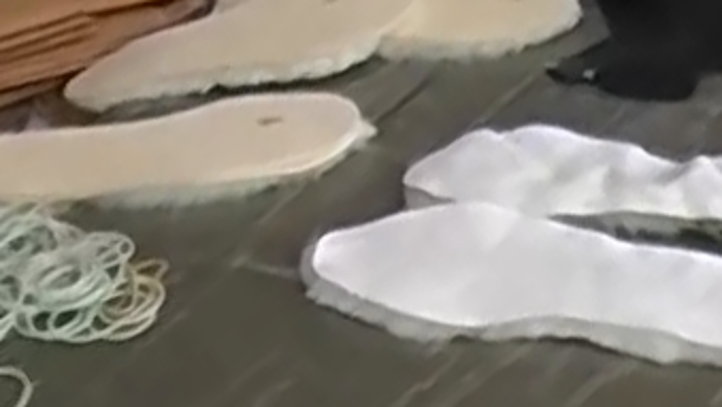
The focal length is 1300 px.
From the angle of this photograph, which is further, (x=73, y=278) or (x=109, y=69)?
(x=109, y=69)

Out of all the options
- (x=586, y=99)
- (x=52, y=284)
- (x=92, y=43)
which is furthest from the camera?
(x=92, y=43)

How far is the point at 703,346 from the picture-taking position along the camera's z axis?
2.180ft

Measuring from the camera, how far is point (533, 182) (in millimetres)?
794

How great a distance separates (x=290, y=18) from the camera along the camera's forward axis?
0.96 m

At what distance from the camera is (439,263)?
0.73 meters

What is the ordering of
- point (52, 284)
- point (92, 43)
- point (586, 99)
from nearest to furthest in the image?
point (52, 284), point (586, 99), point (92, 43)

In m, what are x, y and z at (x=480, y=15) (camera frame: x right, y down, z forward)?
(0.088, -0.139, 0.956)

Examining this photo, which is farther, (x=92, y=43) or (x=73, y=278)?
(x=92, y=43)

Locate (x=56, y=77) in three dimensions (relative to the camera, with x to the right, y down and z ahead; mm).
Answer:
(-235, -97, 997)

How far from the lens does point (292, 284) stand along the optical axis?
754 mm

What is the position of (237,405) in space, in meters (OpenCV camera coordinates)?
(-0.063, 0.103, 0.673)

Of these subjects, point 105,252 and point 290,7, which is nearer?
point 105,252

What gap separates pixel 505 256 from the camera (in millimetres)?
727

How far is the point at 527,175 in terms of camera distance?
2.616 ft

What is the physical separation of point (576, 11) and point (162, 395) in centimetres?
45.8

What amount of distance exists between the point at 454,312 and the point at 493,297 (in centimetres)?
2.3

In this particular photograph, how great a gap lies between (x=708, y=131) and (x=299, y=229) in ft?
0.91

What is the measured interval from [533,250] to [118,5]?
0.48m

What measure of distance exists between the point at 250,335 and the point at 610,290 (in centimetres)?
19.6

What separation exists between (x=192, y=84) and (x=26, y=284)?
9.20 inches

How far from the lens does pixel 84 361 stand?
0.73 m

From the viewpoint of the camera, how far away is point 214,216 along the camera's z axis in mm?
824
